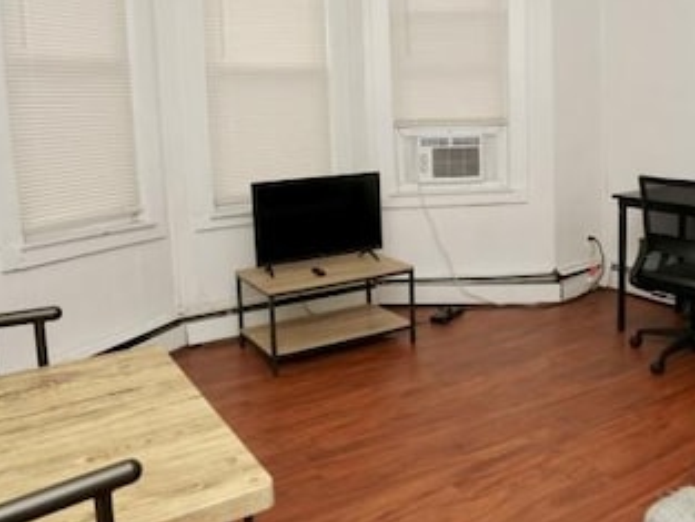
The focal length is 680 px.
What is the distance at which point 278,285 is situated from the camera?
12.1 feet

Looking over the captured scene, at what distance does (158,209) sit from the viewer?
3.86 metres

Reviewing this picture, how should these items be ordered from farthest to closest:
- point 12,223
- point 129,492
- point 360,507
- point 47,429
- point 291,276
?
1. point 291,276
2. point 12,223
3. point 360,507
4. point 47,429
5. point 129,492

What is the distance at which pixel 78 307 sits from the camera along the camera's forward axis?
3531mm

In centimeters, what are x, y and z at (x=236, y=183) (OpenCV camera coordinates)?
(-64, -47, 407)

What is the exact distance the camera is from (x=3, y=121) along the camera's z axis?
3066 millimetres

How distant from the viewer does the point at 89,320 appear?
11.8ft

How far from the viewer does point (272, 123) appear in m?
4.08

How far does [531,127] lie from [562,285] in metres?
1.06

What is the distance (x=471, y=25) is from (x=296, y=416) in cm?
260

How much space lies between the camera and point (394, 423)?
3.00m

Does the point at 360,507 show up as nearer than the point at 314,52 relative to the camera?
Yes

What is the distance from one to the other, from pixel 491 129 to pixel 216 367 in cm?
219

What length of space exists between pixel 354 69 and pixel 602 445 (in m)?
2.61

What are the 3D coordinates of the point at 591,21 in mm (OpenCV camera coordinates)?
(1620, -1588, 4226)

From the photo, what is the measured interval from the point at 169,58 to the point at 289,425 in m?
2.07

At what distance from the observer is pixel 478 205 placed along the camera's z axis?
437cm

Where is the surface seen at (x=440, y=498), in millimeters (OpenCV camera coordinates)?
(332, 805, 2436)

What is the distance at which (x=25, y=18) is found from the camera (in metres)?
3.14

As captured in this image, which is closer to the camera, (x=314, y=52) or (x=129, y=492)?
(x=129, y=492)

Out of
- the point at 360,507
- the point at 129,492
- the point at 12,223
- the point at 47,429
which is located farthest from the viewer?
the point at 12,223

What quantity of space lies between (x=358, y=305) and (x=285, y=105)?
1.32 m

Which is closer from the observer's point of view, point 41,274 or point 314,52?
point 41,274
